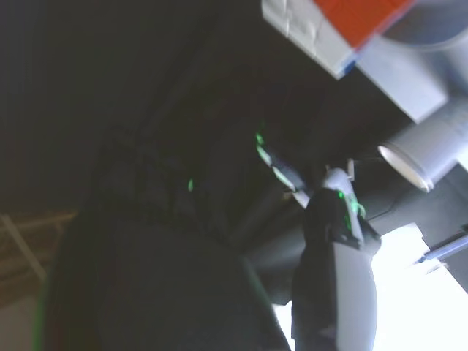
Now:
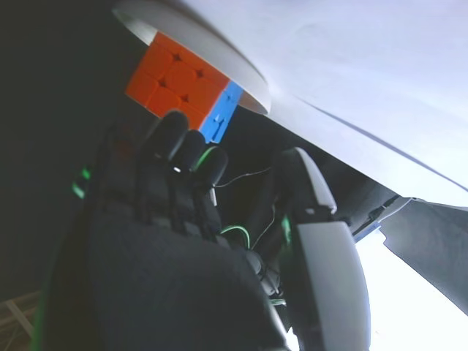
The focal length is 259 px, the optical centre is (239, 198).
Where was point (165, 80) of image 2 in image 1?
out of view
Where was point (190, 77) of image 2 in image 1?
out of view
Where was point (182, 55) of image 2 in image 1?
out of view
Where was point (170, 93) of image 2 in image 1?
out of view
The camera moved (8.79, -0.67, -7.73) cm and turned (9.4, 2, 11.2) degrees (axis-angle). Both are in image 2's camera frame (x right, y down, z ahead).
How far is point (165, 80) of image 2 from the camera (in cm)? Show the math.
In image 1: out of view, so can't triangulate
Estimated depth ~ 22.6 cm
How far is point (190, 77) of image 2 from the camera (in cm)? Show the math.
In image 1: out of view, so can't triangulate
Estimated depth ~ 22.5 cm
